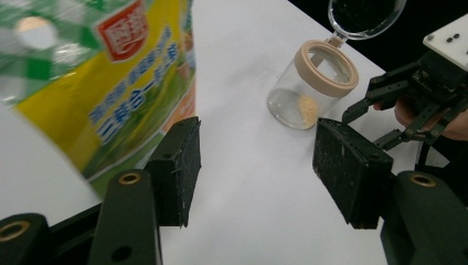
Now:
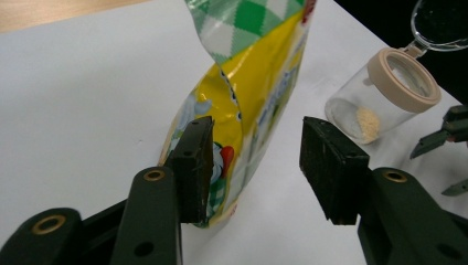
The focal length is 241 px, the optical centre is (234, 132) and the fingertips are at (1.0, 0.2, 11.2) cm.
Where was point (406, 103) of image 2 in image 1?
[330, 91]
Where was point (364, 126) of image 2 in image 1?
[305, 113]
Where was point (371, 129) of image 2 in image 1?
[311, 115]
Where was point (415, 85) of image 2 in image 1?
[340, 71]
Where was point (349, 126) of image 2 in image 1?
[290, 115]
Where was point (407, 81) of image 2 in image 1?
[334, 68]
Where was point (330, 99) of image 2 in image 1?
[272, 91]
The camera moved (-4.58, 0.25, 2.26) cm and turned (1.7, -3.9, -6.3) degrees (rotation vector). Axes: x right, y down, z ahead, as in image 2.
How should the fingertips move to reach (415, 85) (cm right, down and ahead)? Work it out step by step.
In image 1: (340, 71)
Lens distortion: small
Without the rotation = (340, 71) rotated by (-1.7, 3.9, 6.3) degrees = (365, 90)
Shift in x = 365 − 415 = -50 px
Pixels from centre = 365 − 234 = 131 px
Depth = (focal length × move right − pixels from centre × move ahead) / shift = (241 × (-4.58) − 131 × 2.26) / (-50) = (-1103.78 − 296.06) / (-50) = -1399.84 / (-50) = 28.0 cm
Right of the camera ≈ 21.4 cm
Down from the camera ≈ -5.6 cm
From the fingertips = (right, down, depth) − fingertips = (21.4, -5.6, 28.0) − (1.0, 0.2, 11.2) = (20.4, -5.8, 16.8) cm
Between the fingers? no
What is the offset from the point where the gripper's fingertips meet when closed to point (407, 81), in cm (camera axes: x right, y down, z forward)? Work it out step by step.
In image 1: (334, 68)
Lens distortion: small
Without the rotation = (334, 68) rotated by (-1.7, 3.9, 6.3) degrees = (359, 86)
Shift in x = 359 − 407 = -48 px
Pixels from centre = 359 − 234 = 125 px
Depth = (focal length × move right − pixels from centre × move ahead) / shift = (241 × (-4.58) − 125 × 2.26) / (-48) = (-1103.78 − 282.5) / (-48) = -1386.28 / (-48) = 28.9 cm
Right of the camera ≈ 21.2 cm
Down from the camera ≈ -6.2 cm
From the fingertips = (right, down, depth) − fingertips = (21.2, -6.2, 28.9) − (1.0, 0.2, 11.2) = (20.2, -6.4, 17.7) cm
Between the fingers? no
